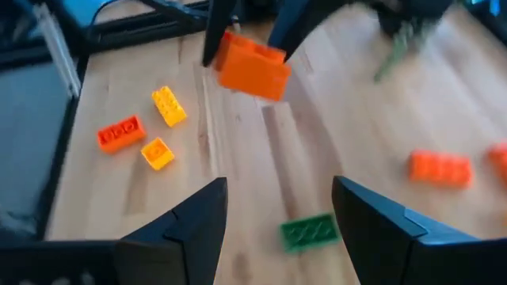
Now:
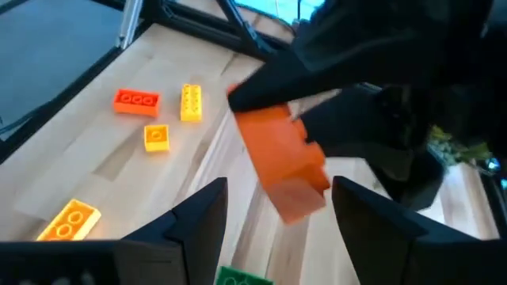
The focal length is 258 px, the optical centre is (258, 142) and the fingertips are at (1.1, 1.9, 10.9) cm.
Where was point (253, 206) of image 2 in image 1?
[277, 163]
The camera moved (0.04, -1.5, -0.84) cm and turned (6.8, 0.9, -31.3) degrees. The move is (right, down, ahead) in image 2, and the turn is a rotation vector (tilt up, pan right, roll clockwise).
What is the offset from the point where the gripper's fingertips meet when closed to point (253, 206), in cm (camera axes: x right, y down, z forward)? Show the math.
Match in image 1: (277, 163)
Lens distortion: small
Without the rotation = (277, 163) rotated by (-6.8, -0.9, 31.3) degrees = (251, 199)
Shift in y = 199 - 206 = -7 px, too small to triangulate
Depth by eye ≈ 35.7 cm
Right of the camera = (x - centre x) × depth / focal length = (253 - 258) × 35.7 / 258 = -0.7 cm
Down from the camera = (y - centre y) × depth / focal length = (206 - 142) × 35.7 / 258 = 8.9 cm
Offset = (right, down, depth) - fingertips = (-0.7, 8.9, 35.7) - (1.1, 1.9, 10.9) = (-1.8, 7.0, 24.8) cm
Is that point where the fingertips would close? no
